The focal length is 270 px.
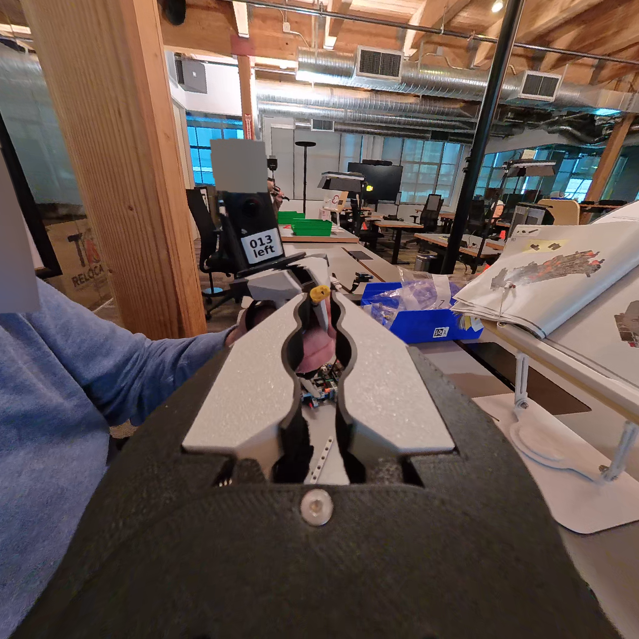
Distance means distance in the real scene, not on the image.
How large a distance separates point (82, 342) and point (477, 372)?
70.6cm

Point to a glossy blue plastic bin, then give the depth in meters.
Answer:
(421, 320), 0.666 meters

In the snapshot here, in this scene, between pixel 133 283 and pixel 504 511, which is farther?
pixel 133 283

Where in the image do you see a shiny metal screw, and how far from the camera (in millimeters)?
(316, 506), 52 millimeters

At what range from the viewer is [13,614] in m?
0.20

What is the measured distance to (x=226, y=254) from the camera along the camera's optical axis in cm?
217.1

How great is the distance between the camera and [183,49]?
4.00 meters

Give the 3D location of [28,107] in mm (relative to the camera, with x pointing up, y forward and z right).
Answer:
(1744, 2249, -2405)

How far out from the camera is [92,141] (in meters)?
0.56

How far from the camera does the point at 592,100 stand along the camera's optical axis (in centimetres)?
460.8

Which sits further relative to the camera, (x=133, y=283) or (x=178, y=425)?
(x=133, y=283)

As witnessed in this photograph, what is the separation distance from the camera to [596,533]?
32.0 cm

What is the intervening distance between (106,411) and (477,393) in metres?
0.63

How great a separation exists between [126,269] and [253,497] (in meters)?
0.79

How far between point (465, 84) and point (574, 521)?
19.161ft

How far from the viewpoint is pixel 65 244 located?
231.7 cm

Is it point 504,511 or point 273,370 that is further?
point 273,370

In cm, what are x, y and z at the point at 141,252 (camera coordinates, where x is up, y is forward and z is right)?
(16.1, 65.6, -43.2)

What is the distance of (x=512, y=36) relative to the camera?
86.9cm
